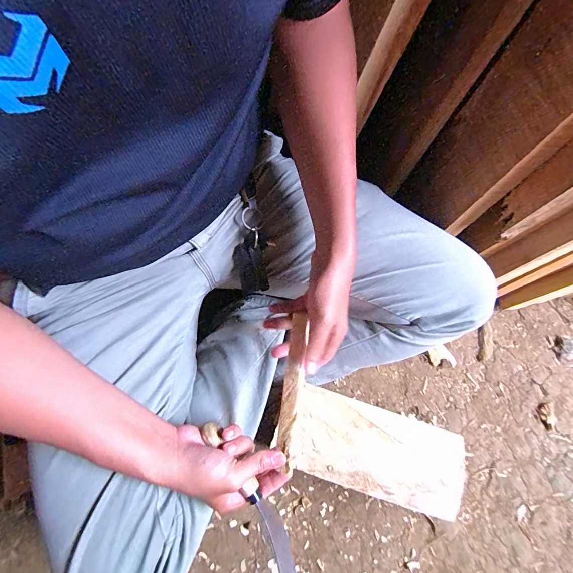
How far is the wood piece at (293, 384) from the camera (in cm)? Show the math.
Edge pixels: (306, 316), (284, 471)
True size ≈ 18.0 cm
Apparent size = √((306 - 284)² + (471 - 316)²) = 157 px
Focal length ≈ 320 px
Depth = focal length × true size / apparent size = 320 × 18.0 / 157 = 36.7 cm
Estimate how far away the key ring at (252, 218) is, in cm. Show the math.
Edge pixels: (252, 207), (252, 230)
True size ≈ 3.1 cm
Apparent size = 230 - 207 = 23 px
Depth = focal length × true size / apparent size = 320 × 3.1 / 23 = 43.1 cm
